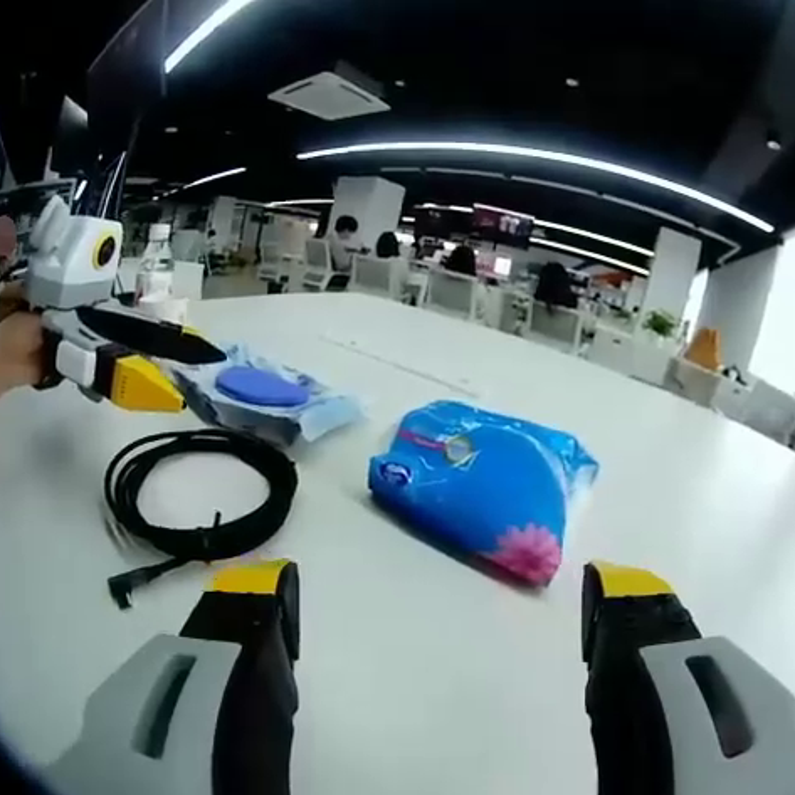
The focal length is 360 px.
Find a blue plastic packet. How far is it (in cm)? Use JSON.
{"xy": [481, 479], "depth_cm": 20.3}
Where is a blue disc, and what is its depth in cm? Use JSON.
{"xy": [251, 385], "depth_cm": 31.6}
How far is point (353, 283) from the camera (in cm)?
340.1
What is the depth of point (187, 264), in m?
1.728
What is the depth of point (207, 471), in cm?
21.8
